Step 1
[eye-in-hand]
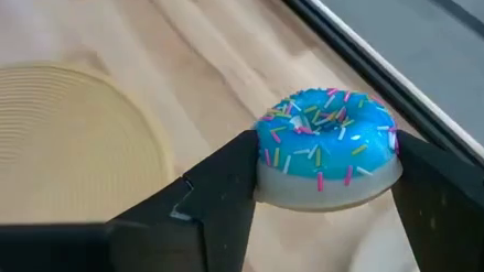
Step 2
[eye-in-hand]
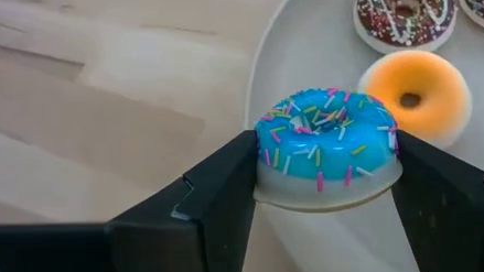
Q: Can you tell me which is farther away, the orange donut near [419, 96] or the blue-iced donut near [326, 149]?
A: orange donut
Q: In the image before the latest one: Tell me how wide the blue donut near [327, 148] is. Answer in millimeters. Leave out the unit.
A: 36
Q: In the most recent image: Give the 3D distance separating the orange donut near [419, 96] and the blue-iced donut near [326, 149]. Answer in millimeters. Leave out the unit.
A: 88
